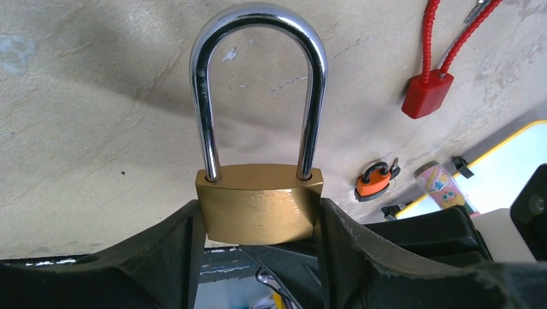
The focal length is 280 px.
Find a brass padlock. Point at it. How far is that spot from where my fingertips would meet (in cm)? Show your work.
Where the fingertips would meet: at (263, 204), depth ≈ 14.8 cm
Brass padlock: at (258, 199), depth ≈ 12.0 cm
Forward = object depth - fingertip depth = 12.0 - 14.8 = -2.8 cm
Right of the fingertips ≈ 0.0 cm
Down from the fingertips ≈ -0.7 cm
Straight-line distance = sqrt(forward^2 + right^2 + down^2) = sqrt((-2.8)^2 + 0.0^2 + (-0.7)^2) = 2.9 cm
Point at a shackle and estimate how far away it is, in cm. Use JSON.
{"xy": [251, 14], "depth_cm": 7.7}
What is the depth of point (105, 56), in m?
0.115
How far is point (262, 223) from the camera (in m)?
0.126
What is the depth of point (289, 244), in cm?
14.8
